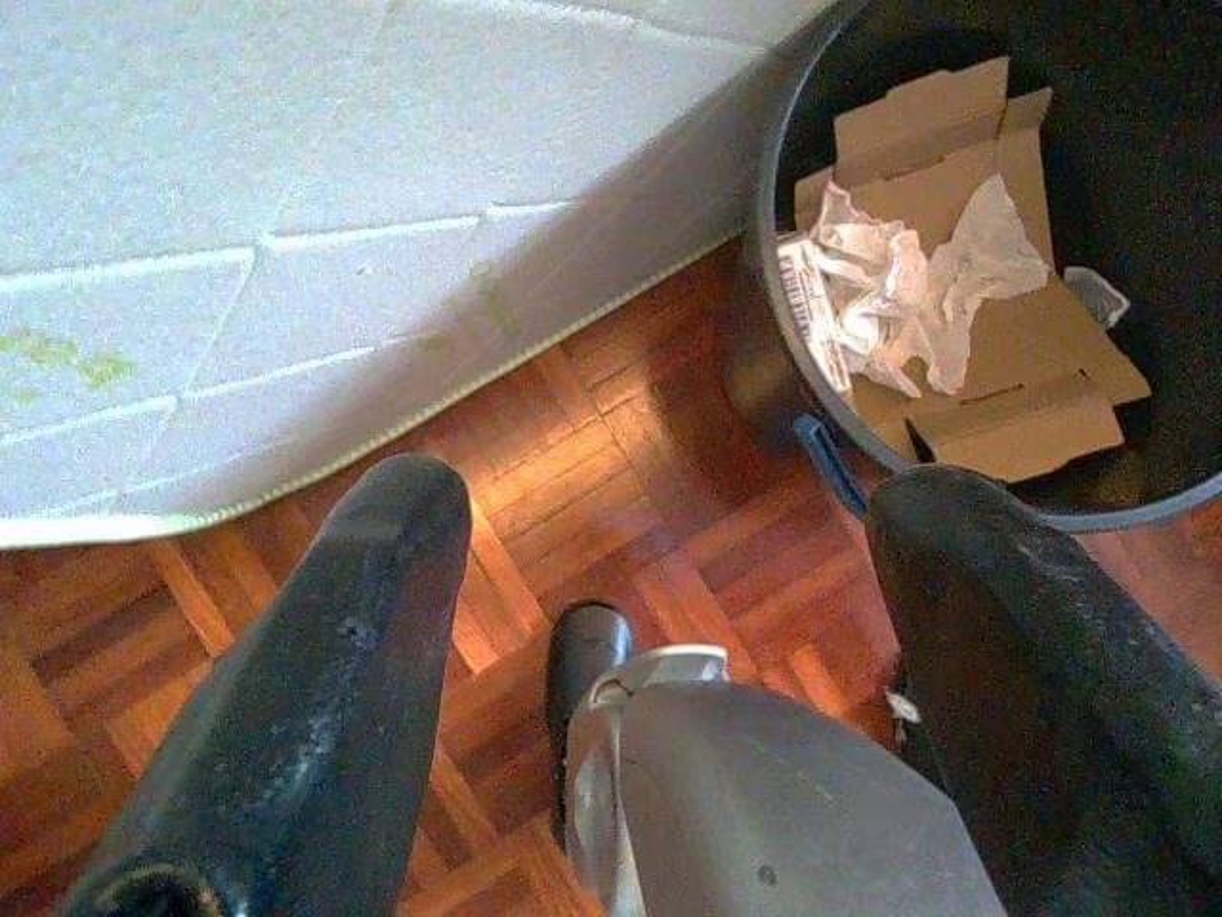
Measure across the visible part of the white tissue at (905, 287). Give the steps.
Actual span ~ 14.2 cm
Endpoints: (830, 291), (1045, 281)
Span in the image = sqrt((1045 - 830)**2 + (291 - 281)**2) = 215 px
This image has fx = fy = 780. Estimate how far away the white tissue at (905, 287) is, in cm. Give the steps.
Depth = focal length * actual span / span in the image = 780 * 14.2 / 215 = 51.5 cm
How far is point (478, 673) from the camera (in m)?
0.625
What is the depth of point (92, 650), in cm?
61.0
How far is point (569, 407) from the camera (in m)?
0.638
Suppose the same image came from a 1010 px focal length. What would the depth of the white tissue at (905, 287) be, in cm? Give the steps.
Depth = focal length * actual span / span in the image = 1010 * 14.2 / 215 = 66.7 cm
